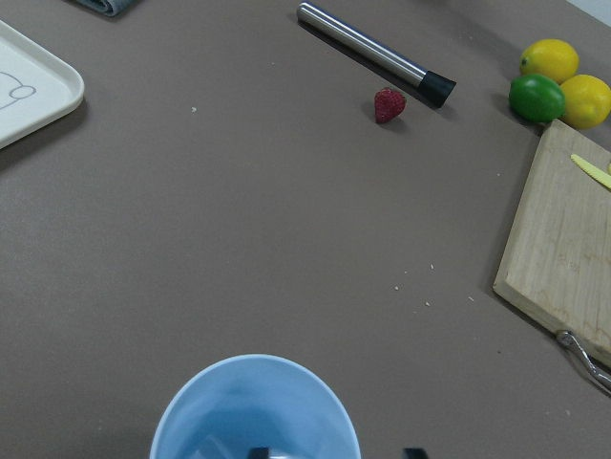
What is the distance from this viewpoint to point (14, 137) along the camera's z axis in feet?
0.974

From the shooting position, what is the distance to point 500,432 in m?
0.289

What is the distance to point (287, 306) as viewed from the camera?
29.5cm

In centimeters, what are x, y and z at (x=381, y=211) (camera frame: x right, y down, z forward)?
(6.4, -1.7, 37.9)

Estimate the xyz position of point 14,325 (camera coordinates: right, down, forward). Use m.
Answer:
(-0.154, 0.049, 0.234)

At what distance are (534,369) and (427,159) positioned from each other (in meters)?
0.216

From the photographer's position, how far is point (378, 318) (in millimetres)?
312

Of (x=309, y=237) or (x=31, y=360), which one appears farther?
(x=309, y=237)

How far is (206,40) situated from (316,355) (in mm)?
335

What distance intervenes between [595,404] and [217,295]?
11.42 inches

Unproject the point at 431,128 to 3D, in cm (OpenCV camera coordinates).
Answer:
(13.6, -11.3, 48.5)

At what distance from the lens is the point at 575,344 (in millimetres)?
347

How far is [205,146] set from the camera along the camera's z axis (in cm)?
35.8

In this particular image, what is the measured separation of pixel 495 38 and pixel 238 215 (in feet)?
1.962

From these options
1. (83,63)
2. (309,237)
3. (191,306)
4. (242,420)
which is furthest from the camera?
(83,63)

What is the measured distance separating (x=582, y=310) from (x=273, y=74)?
354mm

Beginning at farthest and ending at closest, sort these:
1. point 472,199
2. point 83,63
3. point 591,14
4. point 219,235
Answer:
1. point 591,14
2. point 472,199
3. point 83,63
4. point 219,235

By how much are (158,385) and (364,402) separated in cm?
12.2

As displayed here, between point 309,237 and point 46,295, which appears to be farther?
point 309,237

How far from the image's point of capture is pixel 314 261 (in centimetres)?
32.4

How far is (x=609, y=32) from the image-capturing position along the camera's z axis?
0.965 m

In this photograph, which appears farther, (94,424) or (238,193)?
(238,193)

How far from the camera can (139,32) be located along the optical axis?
420mm
